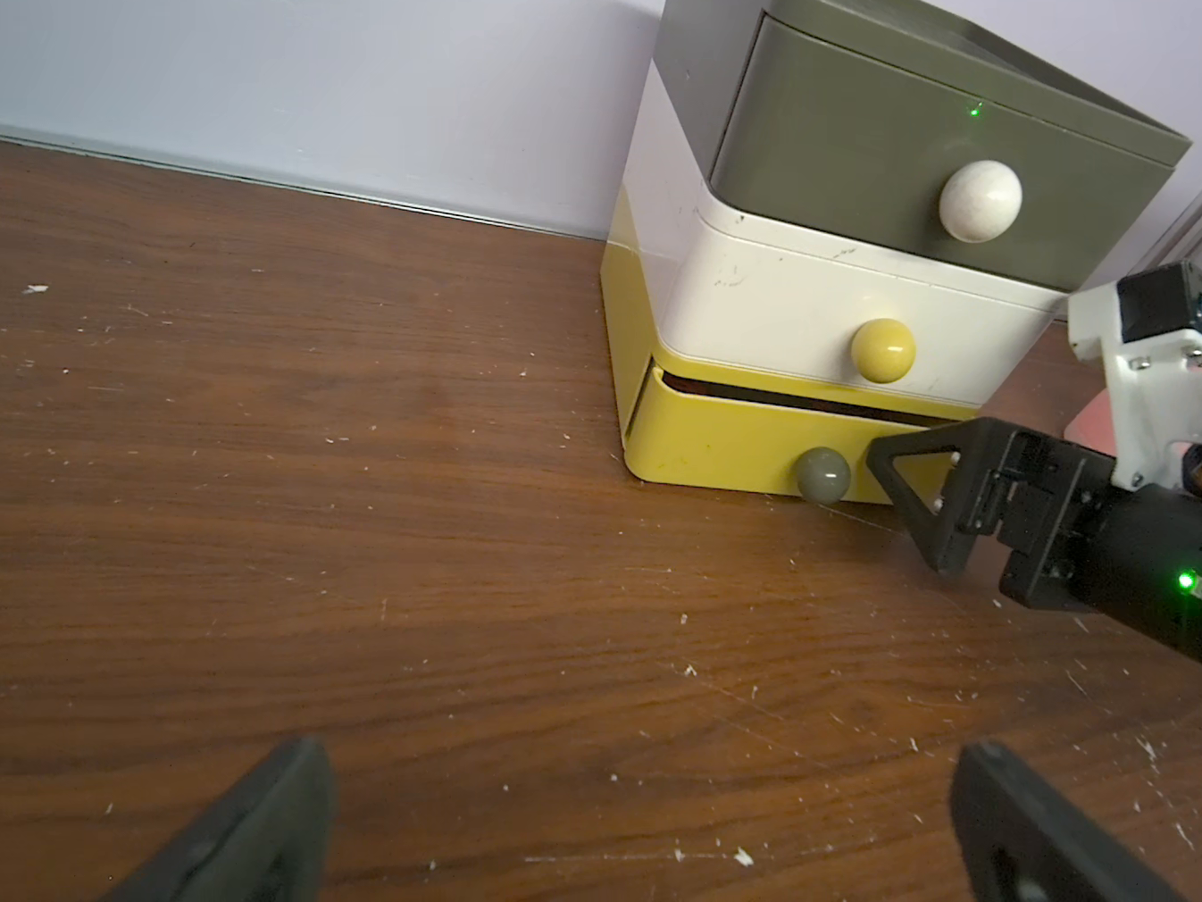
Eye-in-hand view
- greater camera distance (the white knob at pixel (980,196), the yellow knob at pixel (884,346)): The yellow knob
- the yellow knob at pixel (884,346) width: 29 mm
